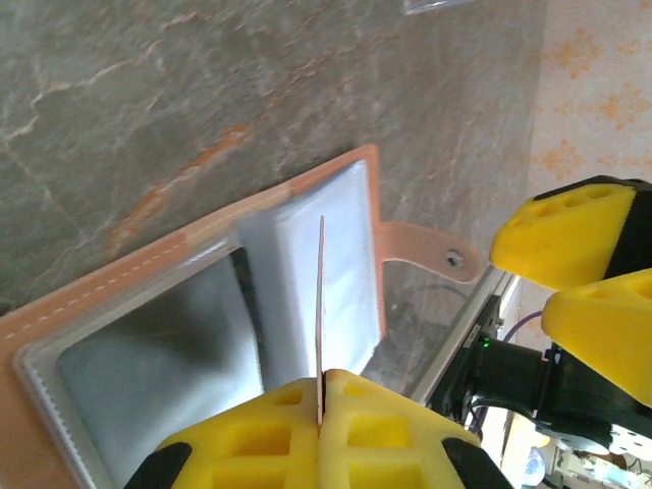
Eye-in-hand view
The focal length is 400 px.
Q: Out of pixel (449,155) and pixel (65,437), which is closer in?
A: It's pixel (65,437).
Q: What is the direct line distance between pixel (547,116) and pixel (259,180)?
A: Close to 23.0 in.
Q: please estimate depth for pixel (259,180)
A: Roughly 5.1 in.
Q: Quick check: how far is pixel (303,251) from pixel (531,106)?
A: That's roughly 19.2 in.
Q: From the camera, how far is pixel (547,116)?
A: Around 22.5 in.
